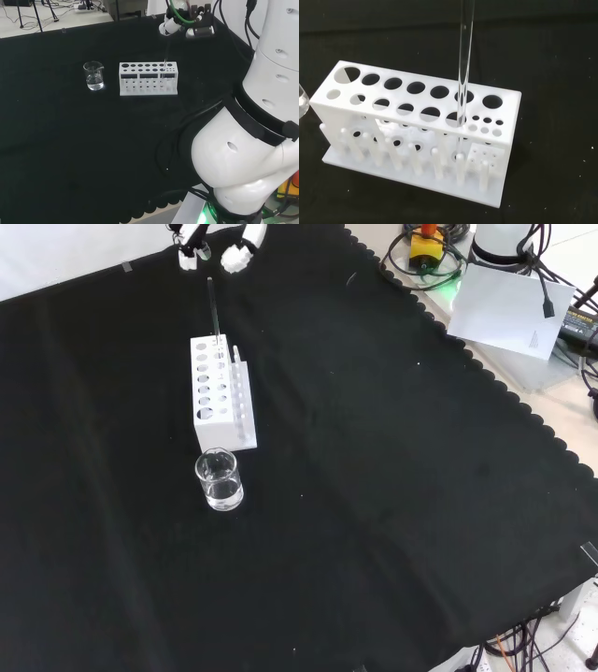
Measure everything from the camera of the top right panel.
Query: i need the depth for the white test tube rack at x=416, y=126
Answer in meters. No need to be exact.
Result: 0.30 meters.
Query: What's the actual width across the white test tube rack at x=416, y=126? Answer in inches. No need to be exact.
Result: 5 inches.
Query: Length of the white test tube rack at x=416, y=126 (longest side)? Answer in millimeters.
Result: 227 millimeters.
